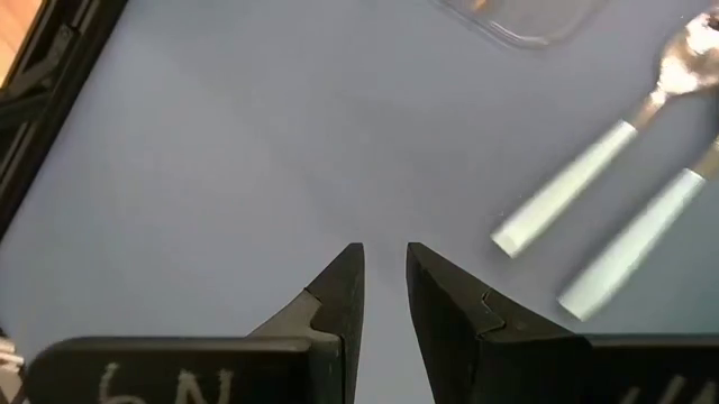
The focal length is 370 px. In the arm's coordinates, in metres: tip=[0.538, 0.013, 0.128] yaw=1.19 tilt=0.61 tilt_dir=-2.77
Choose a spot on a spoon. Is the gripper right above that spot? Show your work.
Spoon: pixel (610, 269)
Going straight down, the gripper lands at: (461, 244)
Error right in the image ≈ 0.073 m
Error up in the image ≈ -0.011 m
Image right, in the arm's axes = (cos(yaw), sin(yaw)) = (cos(1.19), sin(1.19)) = (0.372, 0.928)
Image up, in the arm's axes = (-sin(yaw), cos(yaw)) = (-0.928, 0.372)
Move = error right * image right + error up * image up = 0.073 * (0.372, 0.928) + (-0.011) * (-0.928, 0.372) = (0.037, 0.064) m
New position = tip + move = (0.538, 0.013) + (0.037, 0.064) = (0.575, 0.077) m
Distance to move = sqrt(0.037^2 + 0.064^2) = 0.074 m
Lined up (within 0.02 m)? 0.074 >= 0.02, so no
